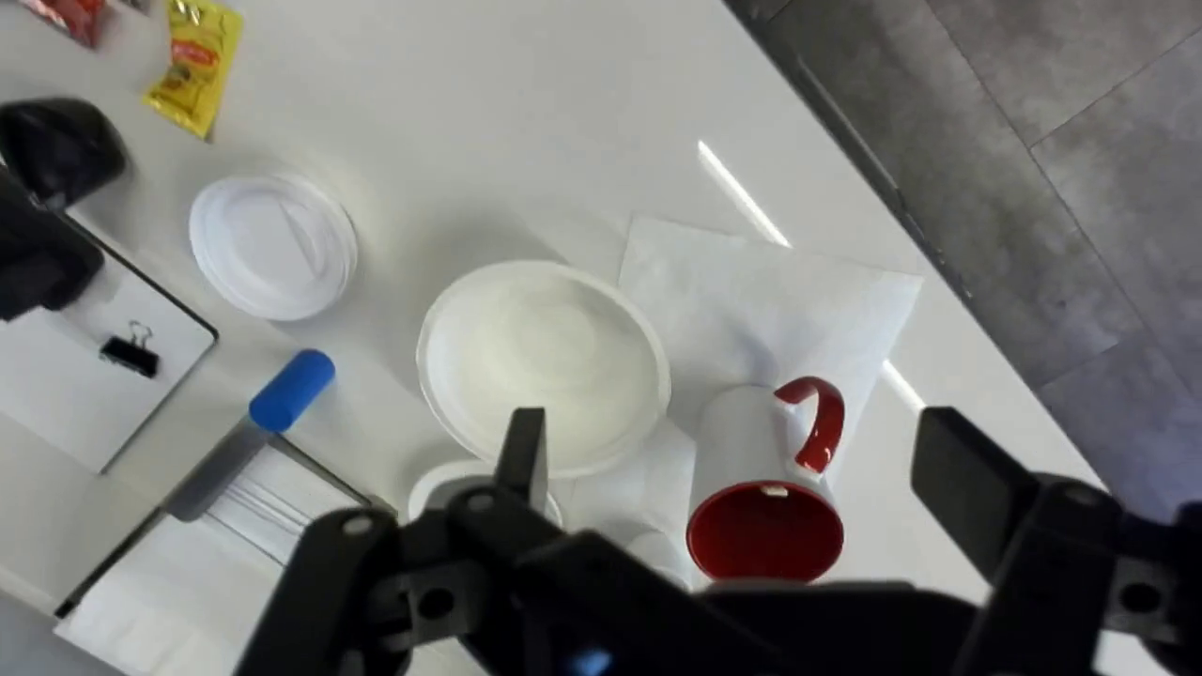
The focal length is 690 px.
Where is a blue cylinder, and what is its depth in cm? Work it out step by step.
Pixel: (298, 383)
Endpoints: (259, 427), (325, 354)
Size in pixels = √((325 - 259)² + (427 - 354)²) = 98 px
Physical size ≈ 6.8 cm
Depth = focal length · physical size / size in pixels = 690 · 6.8 / 98 = 47.9 cm
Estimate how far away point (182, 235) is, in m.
0.453
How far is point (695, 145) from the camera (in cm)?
39.1
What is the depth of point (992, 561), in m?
0.130
